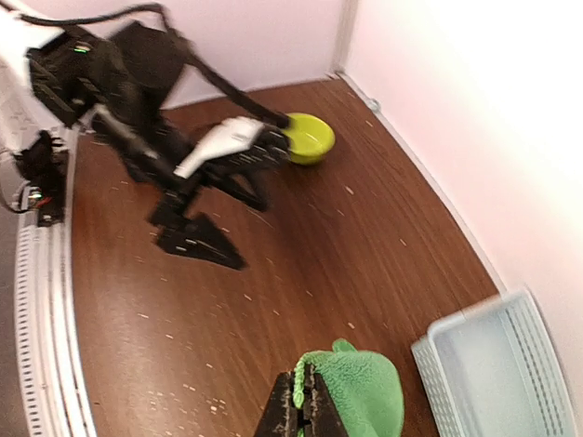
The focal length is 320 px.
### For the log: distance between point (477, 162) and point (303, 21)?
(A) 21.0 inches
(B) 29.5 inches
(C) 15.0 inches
(A) 21.0 inches

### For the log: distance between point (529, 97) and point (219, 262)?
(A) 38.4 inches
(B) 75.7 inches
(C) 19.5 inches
(C) 19.5 inches

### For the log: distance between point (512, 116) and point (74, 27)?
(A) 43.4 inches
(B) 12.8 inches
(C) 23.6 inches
(C) 23.6 inches

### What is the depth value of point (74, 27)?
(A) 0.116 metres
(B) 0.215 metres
(B) 0.215 metres

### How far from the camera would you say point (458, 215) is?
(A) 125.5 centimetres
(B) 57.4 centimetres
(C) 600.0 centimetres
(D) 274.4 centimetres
(B) 57.4 centimetres

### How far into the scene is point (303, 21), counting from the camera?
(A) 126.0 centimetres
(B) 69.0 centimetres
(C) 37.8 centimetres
(B) 69.0 centimetres

